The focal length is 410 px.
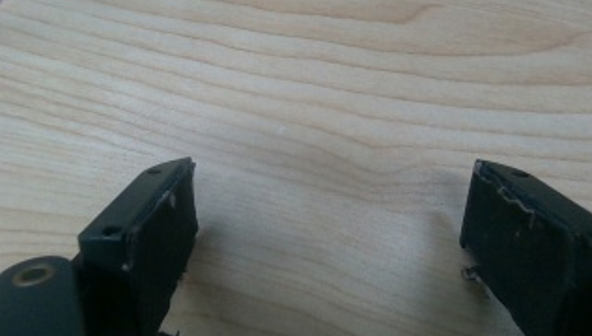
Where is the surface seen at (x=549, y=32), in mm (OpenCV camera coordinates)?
(89, -48, 143)

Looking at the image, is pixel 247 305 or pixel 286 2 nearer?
pixel 247 305

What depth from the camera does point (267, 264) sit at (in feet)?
0.332

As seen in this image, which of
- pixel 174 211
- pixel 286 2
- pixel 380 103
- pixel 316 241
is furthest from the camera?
pixel 286 2

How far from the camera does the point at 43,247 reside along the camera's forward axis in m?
0.102

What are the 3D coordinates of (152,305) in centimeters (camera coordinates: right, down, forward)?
(-2.5, 2.4, 7.0)

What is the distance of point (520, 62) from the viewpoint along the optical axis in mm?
136

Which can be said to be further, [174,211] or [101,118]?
[101,118]

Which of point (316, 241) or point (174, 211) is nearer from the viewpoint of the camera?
point (174, 211)

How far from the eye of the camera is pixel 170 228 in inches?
3.11

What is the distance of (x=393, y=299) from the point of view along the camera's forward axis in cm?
9.7

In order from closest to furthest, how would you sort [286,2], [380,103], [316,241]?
[316,241] → [380,103] → [286,2]

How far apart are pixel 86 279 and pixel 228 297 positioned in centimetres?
3.9

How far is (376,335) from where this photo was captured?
93 mm

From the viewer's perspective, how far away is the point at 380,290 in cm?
9.8

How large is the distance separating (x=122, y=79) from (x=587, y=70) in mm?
152

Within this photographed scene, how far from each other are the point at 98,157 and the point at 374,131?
8.1 centimetres

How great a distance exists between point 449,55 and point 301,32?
5.0 centimetres

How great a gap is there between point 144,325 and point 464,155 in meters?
0.094

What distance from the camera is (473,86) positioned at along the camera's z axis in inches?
5.14

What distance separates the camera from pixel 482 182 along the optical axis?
0.083 m

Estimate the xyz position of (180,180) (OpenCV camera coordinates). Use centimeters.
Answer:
(-2.4, 0.3, 8.5)
